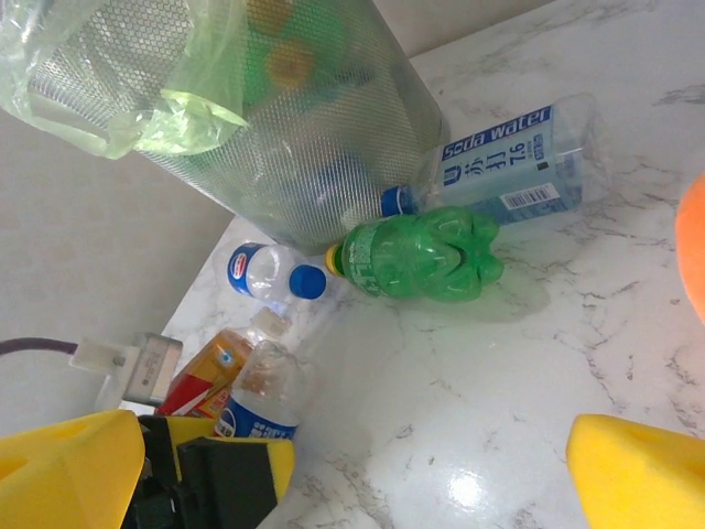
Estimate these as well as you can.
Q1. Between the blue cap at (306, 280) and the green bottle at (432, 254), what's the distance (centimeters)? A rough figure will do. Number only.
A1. 15

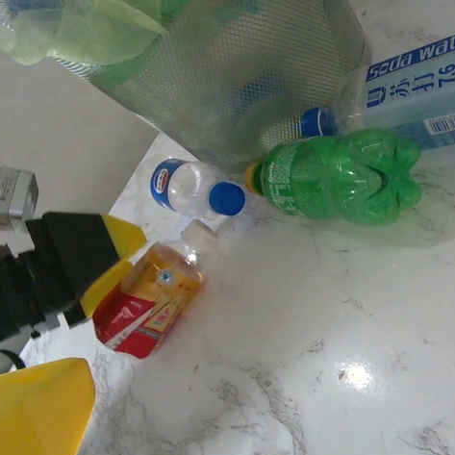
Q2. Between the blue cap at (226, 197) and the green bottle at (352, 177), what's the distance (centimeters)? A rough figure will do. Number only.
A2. 15

